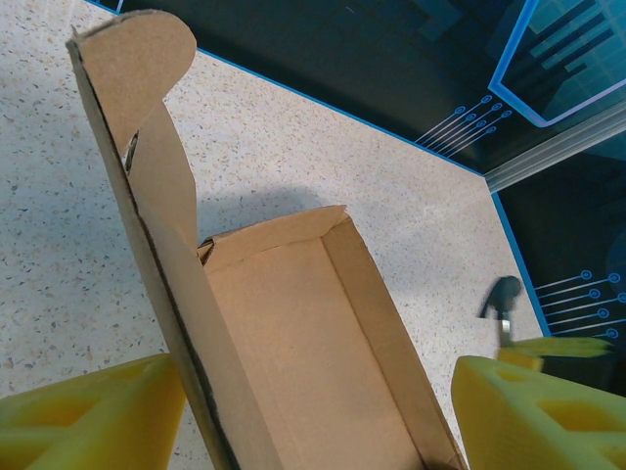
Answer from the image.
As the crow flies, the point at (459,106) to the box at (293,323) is 47.3cm.
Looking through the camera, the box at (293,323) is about 35.3cm away.
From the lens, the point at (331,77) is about 51.9cm away.
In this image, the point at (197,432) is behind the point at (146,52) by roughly 17.4cm.
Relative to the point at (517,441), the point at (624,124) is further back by 62.5cm.
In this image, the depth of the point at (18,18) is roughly 30.1cm.
